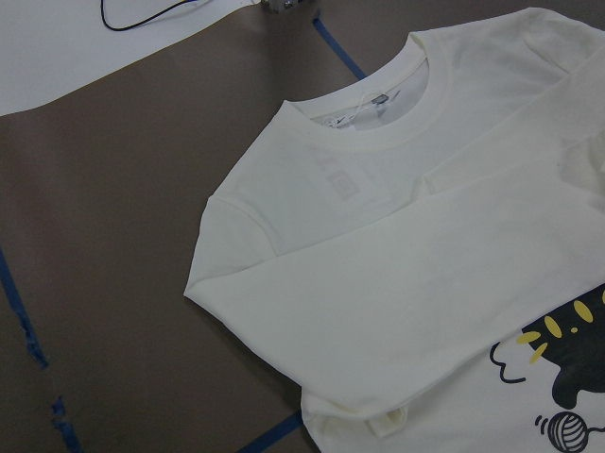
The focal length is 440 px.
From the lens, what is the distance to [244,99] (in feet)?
1.512

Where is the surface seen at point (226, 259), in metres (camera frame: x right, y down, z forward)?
(-0.068, 0.027, 0.391)

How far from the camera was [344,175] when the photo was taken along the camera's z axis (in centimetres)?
42.1

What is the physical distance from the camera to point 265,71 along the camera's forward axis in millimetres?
475

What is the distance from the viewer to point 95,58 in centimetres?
62.5

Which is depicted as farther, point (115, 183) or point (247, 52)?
point (247, 52)

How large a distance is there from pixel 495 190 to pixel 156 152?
1.079 feet

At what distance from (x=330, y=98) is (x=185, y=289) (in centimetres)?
24.1

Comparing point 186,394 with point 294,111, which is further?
point 294,111

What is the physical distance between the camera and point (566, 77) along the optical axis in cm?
45.9

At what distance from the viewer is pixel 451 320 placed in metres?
0.361

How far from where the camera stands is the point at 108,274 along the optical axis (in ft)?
1.279

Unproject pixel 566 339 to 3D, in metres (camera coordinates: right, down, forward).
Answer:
(0.214, 0.090, 0.356)

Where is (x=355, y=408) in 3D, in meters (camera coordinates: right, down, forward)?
(0.040, 0.136, 0.333)

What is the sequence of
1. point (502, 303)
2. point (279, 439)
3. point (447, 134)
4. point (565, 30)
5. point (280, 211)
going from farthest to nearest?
point (565, 30) → point (447, 134) → point (280, 211) → point (502, 303) → point (279, 439)

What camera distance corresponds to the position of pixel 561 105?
44.6 cm

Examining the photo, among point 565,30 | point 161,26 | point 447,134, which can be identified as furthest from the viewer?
point 161,26

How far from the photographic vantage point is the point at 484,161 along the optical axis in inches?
16.64

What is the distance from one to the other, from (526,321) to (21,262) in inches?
17.38

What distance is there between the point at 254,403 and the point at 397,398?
11.1cm

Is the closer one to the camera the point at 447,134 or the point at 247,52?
the point at 447,134

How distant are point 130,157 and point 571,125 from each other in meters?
0.439

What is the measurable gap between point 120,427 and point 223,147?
0.263m
